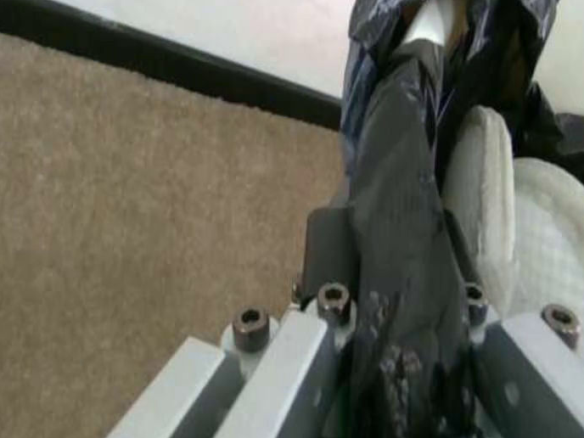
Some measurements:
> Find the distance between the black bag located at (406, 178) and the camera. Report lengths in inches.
4.0 inches
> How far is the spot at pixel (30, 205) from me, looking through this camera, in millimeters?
442 millimeters
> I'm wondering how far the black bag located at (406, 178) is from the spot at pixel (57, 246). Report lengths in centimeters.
43.0 centimeters
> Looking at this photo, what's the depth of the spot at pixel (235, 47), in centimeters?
52.1 centimeters
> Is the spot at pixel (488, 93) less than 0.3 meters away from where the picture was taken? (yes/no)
Yes
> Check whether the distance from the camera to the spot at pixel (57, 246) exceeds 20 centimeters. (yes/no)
Yes
